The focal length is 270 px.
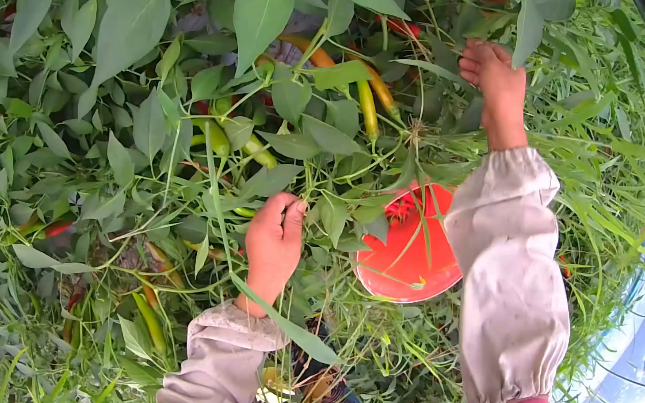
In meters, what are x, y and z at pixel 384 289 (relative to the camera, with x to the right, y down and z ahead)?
(0.148, 0.201, 0.601)

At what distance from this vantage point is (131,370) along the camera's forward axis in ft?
0.946

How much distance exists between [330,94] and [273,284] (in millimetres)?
255

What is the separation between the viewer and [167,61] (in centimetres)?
22.7

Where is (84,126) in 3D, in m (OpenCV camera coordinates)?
(-0.308, -0.111, 0.248)

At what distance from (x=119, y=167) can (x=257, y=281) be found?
0.702ft

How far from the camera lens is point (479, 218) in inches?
9.81

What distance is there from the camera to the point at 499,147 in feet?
0.801

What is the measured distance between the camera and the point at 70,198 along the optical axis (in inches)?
12.81

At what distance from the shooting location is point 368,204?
1.020 feet

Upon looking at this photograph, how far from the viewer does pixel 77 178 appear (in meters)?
0.291

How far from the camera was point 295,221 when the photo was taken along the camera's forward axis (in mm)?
340

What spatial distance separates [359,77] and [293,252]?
9.30 inches

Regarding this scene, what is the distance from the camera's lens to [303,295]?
1.215 ft

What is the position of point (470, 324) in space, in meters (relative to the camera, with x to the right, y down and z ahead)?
(0.150, 0.115, 0.220)
